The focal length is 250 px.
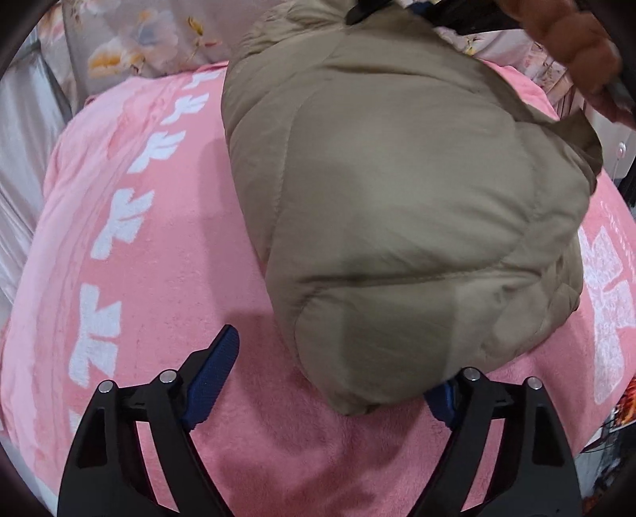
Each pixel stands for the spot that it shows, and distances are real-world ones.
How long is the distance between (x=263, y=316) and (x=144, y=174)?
0.288m

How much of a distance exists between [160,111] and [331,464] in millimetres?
634

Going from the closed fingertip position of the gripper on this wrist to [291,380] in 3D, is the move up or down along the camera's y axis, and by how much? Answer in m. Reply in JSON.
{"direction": "down", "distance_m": 0.045}

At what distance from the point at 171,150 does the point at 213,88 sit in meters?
0.234

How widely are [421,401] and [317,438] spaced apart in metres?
0.072

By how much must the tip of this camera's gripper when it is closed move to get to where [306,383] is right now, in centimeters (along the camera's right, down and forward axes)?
(-0.7, 4.6, 1.2)

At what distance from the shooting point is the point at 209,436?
0.400 feet

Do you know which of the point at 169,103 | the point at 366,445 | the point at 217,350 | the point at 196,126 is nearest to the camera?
the point at 217,350

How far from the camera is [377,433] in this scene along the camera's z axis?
121 millimetres

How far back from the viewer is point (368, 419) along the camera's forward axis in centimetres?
12.7

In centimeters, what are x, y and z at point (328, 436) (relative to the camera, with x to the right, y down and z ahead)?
(0.6, 11.1, 12.3)

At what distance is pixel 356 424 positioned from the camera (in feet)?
0.413

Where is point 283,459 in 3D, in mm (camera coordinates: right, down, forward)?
(-22, 128, 115)

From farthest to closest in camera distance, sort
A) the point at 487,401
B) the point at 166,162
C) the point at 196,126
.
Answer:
the point at 196,126
the point at 166,162
the point at 487,401

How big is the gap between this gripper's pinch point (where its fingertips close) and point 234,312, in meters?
0.074

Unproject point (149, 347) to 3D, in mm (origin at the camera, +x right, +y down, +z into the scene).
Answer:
(-138, 73, 156)

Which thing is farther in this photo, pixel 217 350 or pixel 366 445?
pixel 366 445

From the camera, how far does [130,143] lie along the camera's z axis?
1.121ft

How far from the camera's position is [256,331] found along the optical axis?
163 mm

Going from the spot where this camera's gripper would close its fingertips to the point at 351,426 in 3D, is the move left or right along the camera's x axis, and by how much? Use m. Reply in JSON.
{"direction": "right", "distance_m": 0.022}

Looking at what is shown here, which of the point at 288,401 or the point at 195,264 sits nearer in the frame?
the point at 288,401

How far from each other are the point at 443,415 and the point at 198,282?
19.1 cm

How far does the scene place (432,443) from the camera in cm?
11.2

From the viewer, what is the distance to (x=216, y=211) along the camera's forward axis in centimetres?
22.4

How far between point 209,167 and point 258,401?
26.0cm

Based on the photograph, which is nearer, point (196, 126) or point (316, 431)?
point (316, 431)

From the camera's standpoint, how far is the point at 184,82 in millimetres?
426
